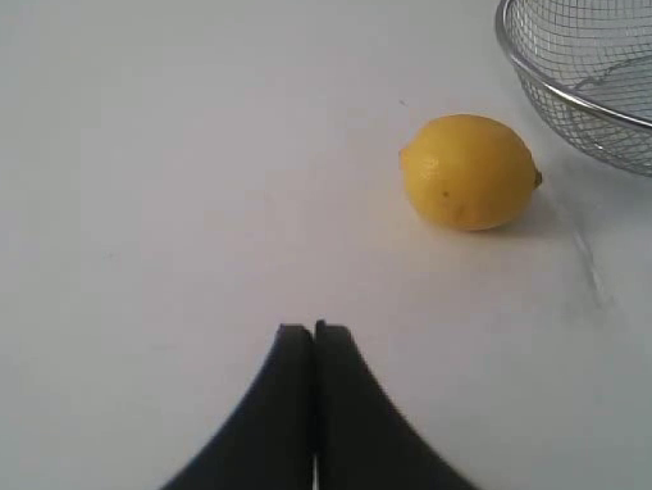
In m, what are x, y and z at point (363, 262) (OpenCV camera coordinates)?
(0.018, 0.008, 0.304)

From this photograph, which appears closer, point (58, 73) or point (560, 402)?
point (560, 402)

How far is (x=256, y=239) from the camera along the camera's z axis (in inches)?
12.48

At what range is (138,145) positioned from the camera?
37.9cm

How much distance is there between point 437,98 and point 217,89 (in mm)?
147

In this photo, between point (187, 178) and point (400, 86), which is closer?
point (187, 178)

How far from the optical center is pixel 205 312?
0.284 meters

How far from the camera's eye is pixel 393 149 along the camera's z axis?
367 mm

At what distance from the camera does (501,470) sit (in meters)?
0.231

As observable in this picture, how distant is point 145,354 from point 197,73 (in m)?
0.239

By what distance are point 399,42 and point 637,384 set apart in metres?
0.292

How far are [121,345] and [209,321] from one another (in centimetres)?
3.8

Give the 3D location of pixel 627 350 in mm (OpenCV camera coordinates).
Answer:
(122, 42, 266)

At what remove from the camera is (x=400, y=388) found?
0.255 m

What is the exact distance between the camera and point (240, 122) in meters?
0.393

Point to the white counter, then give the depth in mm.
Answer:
(89, 180), 356 mm

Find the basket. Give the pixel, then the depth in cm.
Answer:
(575, 66), 40.6 cm

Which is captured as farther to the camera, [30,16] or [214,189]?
[30,16]

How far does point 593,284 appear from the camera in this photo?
0.292 metres
